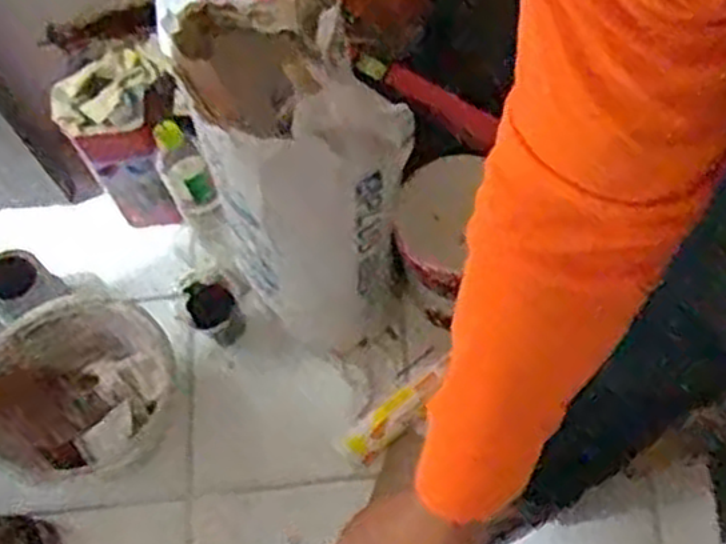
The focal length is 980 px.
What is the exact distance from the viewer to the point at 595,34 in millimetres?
351

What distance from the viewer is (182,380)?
127.0cm

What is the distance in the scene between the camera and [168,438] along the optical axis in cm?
124.6

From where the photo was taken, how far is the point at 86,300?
126.1 cm

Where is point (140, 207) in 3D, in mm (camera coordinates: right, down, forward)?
(-301, -87, 1385)

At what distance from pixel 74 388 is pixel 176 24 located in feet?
1.472

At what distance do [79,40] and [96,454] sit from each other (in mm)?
567

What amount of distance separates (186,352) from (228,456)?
14.5cm

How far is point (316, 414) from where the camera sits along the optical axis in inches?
52.82

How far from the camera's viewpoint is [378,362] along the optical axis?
51.96 inches

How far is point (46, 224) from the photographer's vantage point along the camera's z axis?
1.464 m

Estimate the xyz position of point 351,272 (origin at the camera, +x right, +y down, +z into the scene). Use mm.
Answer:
(-11, 2, 1170)

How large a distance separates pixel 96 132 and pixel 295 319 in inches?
13.17

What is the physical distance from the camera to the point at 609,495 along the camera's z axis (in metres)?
1.205

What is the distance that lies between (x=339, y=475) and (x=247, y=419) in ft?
0.466

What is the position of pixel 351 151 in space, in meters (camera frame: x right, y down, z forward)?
(-0.009, -0.120, 0.995)

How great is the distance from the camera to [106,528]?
1239 mm
